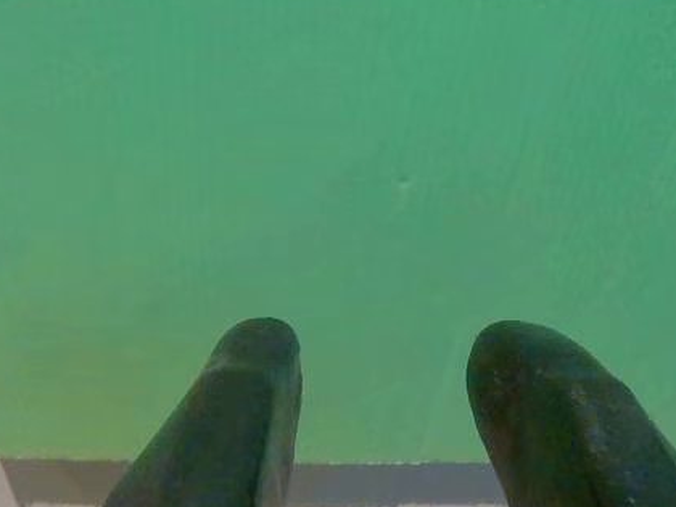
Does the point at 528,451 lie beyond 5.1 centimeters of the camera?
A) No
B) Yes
B)
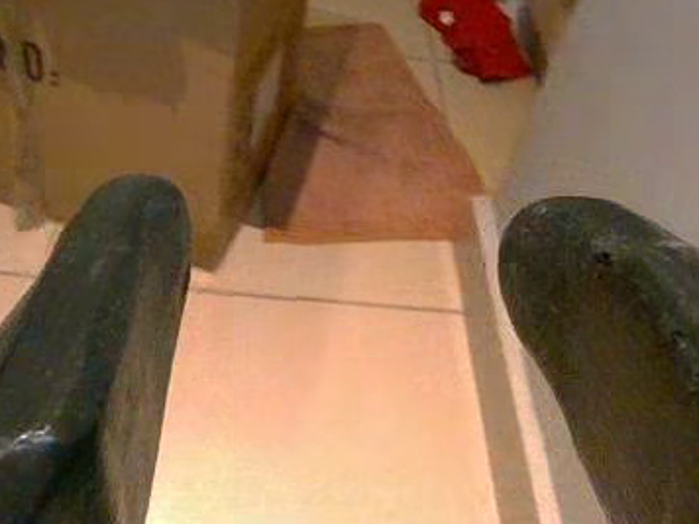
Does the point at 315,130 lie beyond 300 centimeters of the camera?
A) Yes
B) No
B)
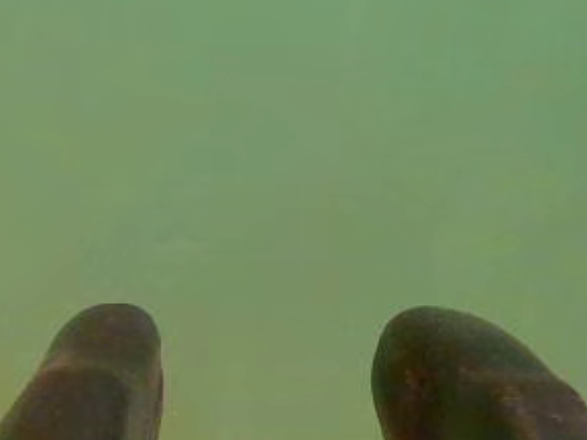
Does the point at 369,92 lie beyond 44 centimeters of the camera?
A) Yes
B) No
B)
